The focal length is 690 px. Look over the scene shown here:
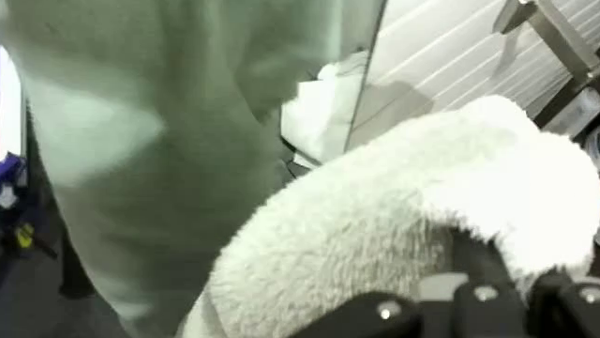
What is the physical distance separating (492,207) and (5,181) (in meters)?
0.866

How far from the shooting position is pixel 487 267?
13.7cm

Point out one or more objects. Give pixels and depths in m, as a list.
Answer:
- bunched cloth (380,214): 0.157 m

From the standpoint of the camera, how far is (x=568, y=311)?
12.3 cm

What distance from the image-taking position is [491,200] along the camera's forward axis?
14.7cm

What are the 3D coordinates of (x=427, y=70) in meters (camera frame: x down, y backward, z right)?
(-0.077, -0.533, 0.100)

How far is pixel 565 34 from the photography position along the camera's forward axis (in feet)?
1.657

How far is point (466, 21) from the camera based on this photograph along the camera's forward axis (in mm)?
486

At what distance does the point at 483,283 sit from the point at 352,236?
38 millimetres

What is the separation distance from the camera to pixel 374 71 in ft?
1.445

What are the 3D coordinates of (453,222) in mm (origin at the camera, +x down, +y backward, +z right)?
(12, -149, 34)

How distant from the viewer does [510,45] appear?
643 millimetres

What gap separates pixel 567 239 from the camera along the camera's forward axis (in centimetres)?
14.7
